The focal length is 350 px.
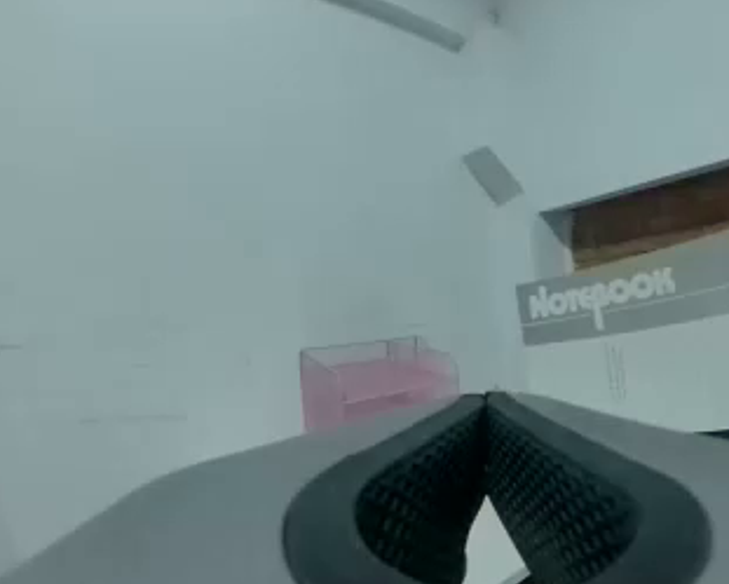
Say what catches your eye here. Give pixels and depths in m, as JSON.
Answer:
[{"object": "notebook", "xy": [641, 299], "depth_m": 0.202}]

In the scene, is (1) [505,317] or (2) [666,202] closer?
(2) [666,202]

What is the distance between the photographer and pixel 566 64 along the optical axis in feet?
2.85

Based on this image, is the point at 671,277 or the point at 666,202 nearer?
the point at 671,277

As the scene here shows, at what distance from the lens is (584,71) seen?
31.80 inches

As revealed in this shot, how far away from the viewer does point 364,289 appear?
0.99 m

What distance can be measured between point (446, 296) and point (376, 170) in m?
0.44

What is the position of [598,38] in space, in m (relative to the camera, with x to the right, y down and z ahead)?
(0.674, -0.783, 0.742)

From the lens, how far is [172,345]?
81.7 cm

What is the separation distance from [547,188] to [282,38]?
949 mm

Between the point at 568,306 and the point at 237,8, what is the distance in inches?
45.46

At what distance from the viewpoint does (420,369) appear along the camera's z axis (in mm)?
802

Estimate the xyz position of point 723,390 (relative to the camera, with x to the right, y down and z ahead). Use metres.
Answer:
(0.219, 0.076, 0.150)

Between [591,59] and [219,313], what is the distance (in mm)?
1262

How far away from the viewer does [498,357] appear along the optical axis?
1.15 m

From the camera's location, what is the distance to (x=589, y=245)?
1.02 metres

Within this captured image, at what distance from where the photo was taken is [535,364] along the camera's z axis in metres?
0.28

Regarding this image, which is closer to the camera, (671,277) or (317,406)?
(671,277)
